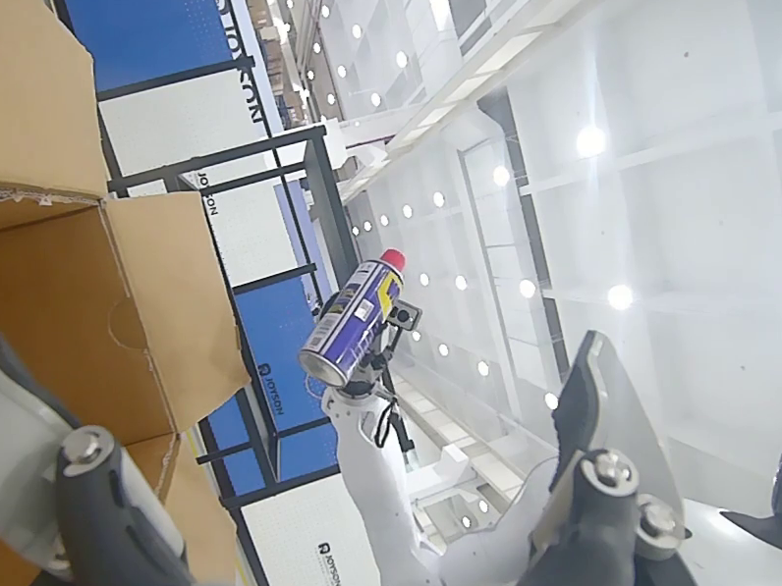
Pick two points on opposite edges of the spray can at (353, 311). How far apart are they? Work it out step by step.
Physical size ≈ 6.8 cm
Edge pixels: (332, 299), (380, 328)
Size in pixels = √((380 − 332)² + (328 − 299)²) = 56 px
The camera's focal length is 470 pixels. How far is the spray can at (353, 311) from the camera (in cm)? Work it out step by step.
Depth = focal length × physical size ÷ size in pixels = 470 × 6.8 ÷ 56 = 57.1 cm
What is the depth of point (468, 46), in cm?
592.9
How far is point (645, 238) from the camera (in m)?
4.844
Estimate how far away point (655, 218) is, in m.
4.698
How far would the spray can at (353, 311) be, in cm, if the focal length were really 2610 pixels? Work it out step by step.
Depth = focal length × physical size ÷ size in pixels = 2610 × 6.8 ÷ 56 = 316.9 cm
